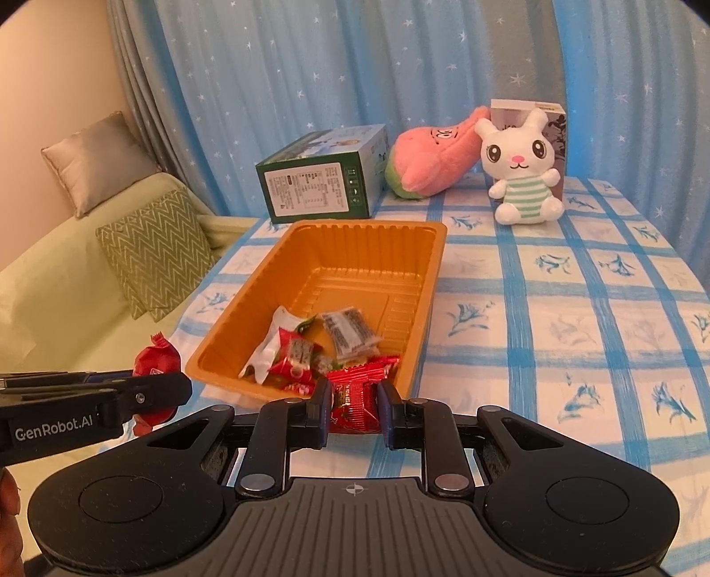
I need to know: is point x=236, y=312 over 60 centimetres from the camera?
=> No
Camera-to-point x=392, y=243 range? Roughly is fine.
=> Around 42 centimetres
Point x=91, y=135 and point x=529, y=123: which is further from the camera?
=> Point x=91, y=135
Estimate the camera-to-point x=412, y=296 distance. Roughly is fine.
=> Around 40 centimetres
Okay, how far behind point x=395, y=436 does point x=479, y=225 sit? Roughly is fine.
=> Around 41 centimetres
